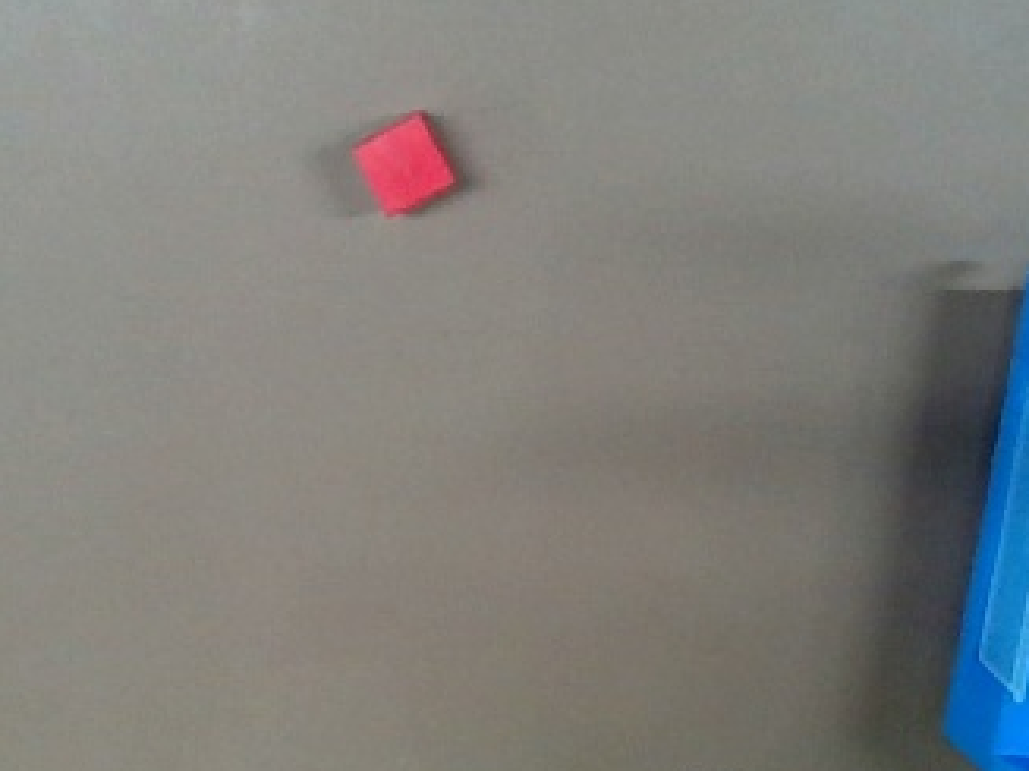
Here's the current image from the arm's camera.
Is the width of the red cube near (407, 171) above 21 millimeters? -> yes
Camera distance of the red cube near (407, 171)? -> 54.6 centimeters
